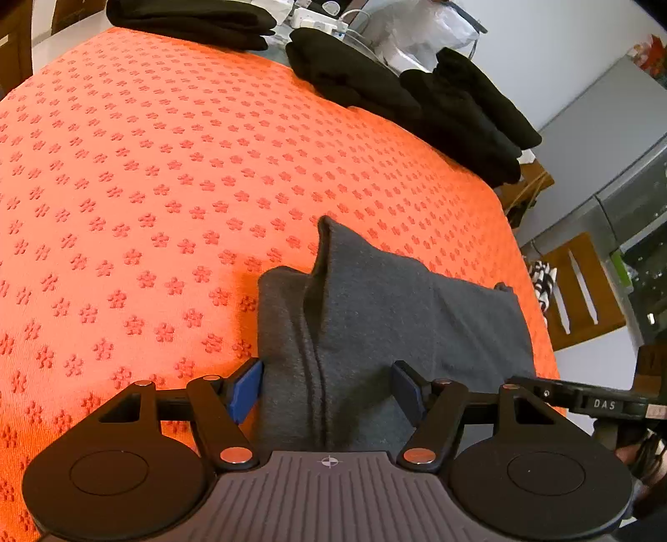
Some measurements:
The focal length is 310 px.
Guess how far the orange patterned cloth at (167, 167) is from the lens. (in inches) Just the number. 7.8
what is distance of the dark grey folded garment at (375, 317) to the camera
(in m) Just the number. 0.161
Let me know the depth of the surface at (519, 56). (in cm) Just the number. 85.9
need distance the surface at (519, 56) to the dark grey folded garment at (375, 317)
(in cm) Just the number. 145.8
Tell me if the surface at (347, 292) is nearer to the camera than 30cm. Yes.
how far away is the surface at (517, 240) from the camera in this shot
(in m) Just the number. 1.260
